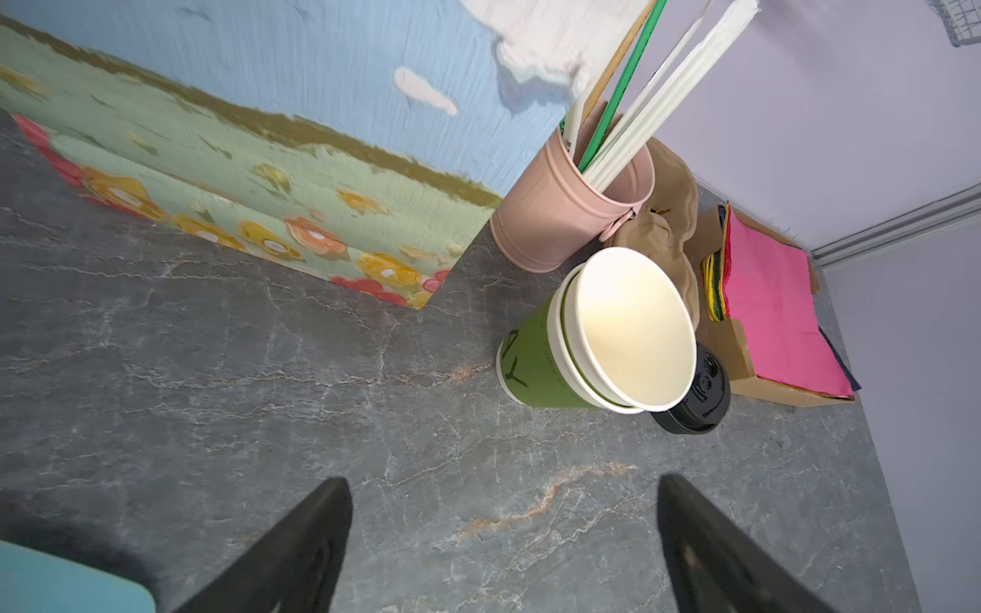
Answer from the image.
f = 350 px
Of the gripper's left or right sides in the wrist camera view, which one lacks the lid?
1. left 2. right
1
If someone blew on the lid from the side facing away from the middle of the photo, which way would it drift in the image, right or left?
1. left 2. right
1
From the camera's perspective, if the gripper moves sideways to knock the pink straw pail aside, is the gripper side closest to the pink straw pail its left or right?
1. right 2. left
1
